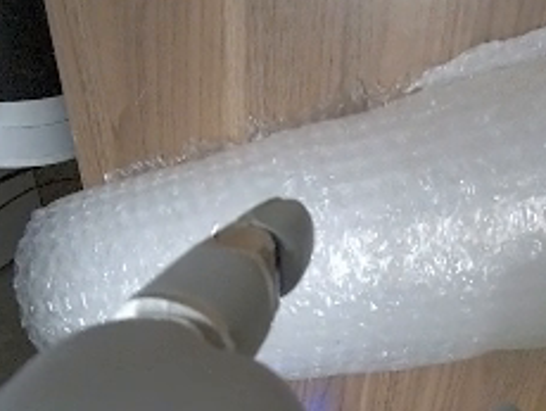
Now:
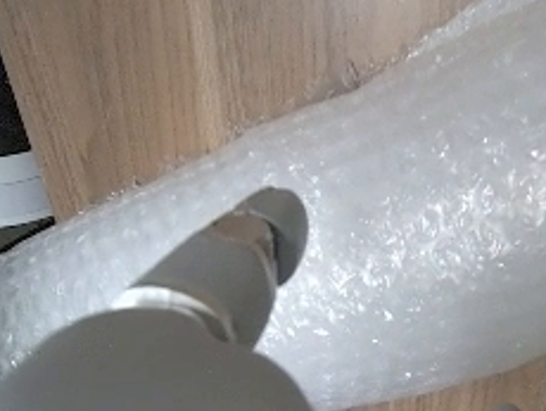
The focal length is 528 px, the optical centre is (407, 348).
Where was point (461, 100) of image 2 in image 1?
[447, 145]
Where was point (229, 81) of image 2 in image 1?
[253, 82]
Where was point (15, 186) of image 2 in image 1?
[34, 130]
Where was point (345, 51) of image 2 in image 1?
[357, 71]
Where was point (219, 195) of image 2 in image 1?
[243, 191]
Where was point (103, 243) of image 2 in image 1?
[139, 215]
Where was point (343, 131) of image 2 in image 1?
[350, 153]
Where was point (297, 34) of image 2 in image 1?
[318, 51]
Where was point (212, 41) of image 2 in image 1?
[242, 46]
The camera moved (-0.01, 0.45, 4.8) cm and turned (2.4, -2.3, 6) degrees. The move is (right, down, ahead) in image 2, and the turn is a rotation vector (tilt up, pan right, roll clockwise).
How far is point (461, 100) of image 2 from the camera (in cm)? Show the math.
Same point in image 1: (447, 145)
Lens distortion: small, but non-square pixels can throw off triangulation
Estimated depth ≈ 17.0 cm
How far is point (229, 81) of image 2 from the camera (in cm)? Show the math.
Same point in image 1: (253, 82)
Lens distortion: small, but non-square pixels can throw off triangulation
Estimated depth ≈ 26.5 cm
